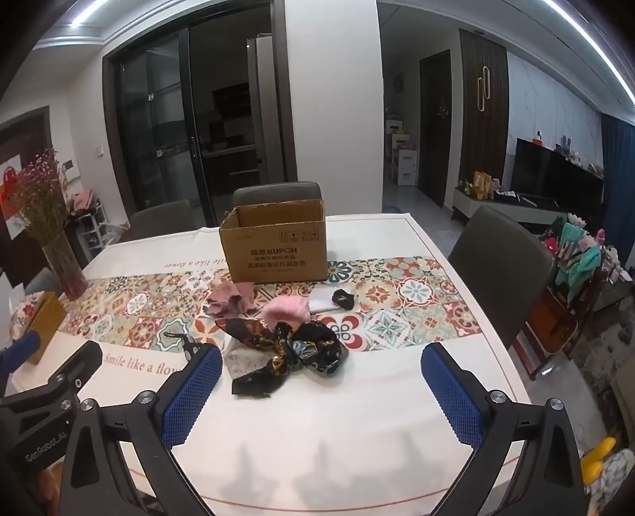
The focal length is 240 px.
### At what distance from the camera does point column 474, row 106 appear? No need to be exact. Answer in a sentence.
It's roughly 1.7 m from the lens.

### How far away from the viewer does point column 246, row 392 sit? No need to be exact. Tell me briefly.
Maybe 0.3 m.

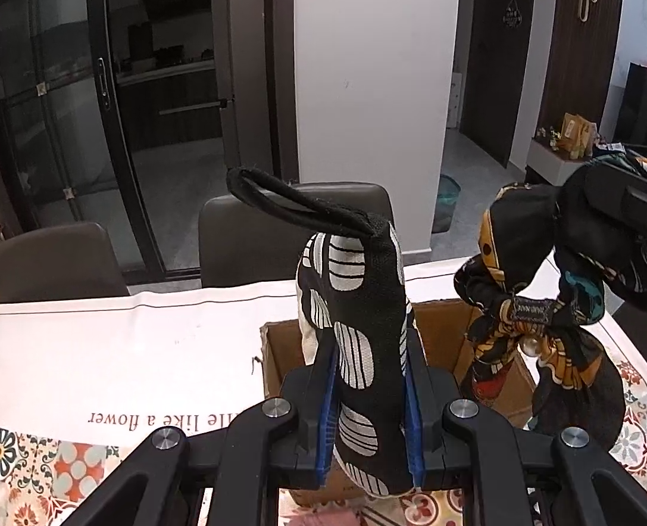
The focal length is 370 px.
### At what distance from the camera does point column 378, row 60 appear? No need to be exact. Answer in a sentence.
It's roughly 1.1 m from the lens.

### How far away from the viewer does point column 360, row 287 sit? No need to be exact. Tell me briefly.
Maybe 0.1 m.

